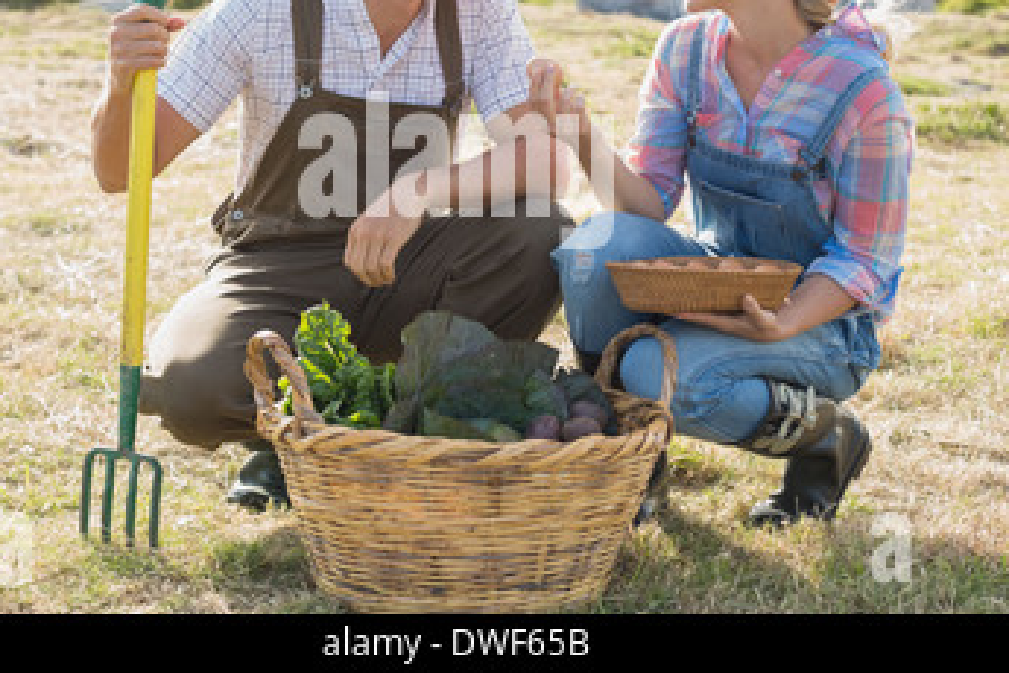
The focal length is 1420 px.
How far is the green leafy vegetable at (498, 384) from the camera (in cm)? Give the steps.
Edge pixels: (392, 386), (609, 404)
True span ≈ 37.4 cm
Span in the image = √((609 - 392)² + (404 - 386)²) = 218 px
Depth = focal length × true span / span in the image = 1420 × 37.4 / 218 = 243.6 cm
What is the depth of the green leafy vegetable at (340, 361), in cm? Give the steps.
Edge pixels: (328, 304), (328, 423)
True span ≈ 21.3 cm
Span in the image = 423 - 304 = 119 px
Depth = focal length × true span / span in the image = 1420 × 21.3 / 119 = 254.2 cm
